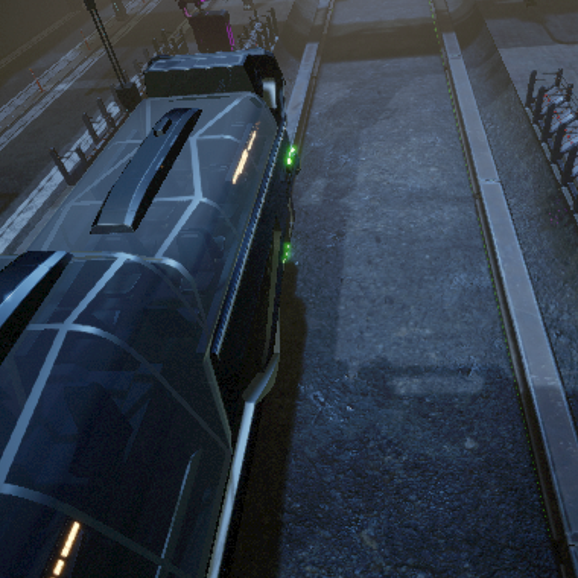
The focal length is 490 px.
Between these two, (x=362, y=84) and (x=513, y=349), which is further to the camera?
(x=362, y=84)

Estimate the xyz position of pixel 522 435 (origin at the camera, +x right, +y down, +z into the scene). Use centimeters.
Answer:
(462, 289, 904)

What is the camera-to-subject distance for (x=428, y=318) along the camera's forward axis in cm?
1154

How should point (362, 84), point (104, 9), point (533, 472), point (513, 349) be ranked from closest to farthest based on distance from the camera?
point (533, 472) → point (513, 349) → point (362, 84) → point (104, 9)

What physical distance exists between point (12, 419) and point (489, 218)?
451 inches

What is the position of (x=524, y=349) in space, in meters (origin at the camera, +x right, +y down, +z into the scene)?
(4.93, 1.25, 9.57)

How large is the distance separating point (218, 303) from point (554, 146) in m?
11.2

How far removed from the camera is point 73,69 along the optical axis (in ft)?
82.1

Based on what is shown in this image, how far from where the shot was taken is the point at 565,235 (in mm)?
11716

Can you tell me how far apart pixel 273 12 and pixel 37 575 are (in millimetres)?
25240

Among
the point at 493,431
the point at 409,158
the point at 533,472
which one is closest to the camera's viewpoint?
the point at 533,472

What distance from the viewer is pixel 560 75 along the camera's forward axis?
14809mm

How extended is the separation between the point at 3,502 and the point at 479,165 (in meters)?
14.1

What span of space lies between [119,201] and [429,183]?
11.3m

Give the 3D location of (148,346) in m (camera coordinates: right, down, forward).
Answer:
(-1.99, 0.83, 7.45)

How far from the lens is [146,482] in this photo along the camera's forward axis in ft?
16.6

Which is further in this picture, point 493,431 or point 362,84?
point 362,84

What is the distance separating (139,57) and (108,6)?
1101 cm

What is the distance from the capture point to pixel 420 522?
8.36 meters

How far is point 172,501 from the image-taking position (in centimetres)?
659

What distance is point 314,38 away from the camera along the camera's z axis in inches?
969

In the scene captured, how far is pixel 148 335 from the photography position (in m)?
7.60
